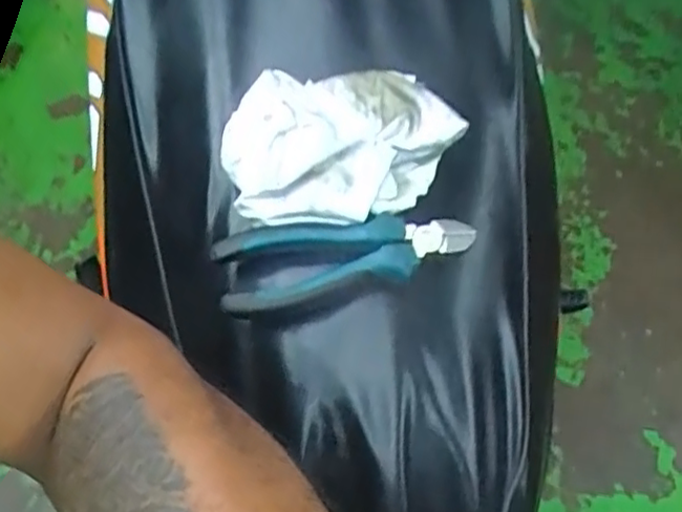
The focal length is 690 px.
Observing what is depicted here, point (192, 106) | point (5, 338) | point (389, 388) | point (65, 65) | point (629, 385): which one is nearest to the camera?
point (5, 338)

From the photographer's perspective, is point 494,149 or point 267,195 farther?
point 494,149

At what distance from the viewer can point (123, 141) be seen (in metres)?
0.491

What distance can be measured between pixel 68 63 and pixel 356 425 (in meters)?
1.483

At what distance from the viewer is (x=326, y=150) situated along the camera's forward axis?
412mm

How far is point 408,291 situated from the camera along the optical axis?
0.400 m

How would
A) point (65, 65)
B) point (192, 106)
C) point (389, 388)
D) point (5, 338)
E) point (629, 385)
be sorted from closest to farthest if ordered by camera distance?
point (5, 338)
point (389, 388)
point (192, 106)
point (629, 385)
point (65, 65)

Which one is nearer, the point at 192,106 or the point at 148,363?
the point at 148,363

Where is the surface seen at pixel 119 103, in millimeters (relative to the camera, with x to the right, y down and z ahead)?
(-160, -110, 500)

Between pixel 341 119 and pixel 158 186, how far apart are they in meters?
0.139

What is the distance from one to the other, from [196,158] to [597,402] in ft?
3.915

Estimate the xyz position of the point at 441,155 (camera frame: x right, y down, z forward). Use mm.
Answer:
(65, -65, 446)

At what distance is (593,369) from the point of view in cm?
145.0

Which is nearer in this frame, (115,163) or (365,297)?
(365,297)

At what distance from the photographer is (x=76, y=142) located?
1576 mm

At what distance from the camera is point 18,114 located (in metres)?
1.609

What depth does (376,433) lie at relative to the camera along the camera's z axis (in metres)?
0.378

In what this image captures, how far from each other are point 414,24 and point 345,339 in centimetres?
31.7

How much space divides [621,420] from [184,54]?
3.985 feet

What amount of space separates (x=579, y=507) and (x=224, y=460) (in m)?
1.213

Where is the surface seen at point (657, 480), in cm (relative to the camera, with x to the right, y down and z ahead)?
(60.3, 42.7, 131.7)

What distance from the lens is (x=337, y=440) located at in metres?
0.382

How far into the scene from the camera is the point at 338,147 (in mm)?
412
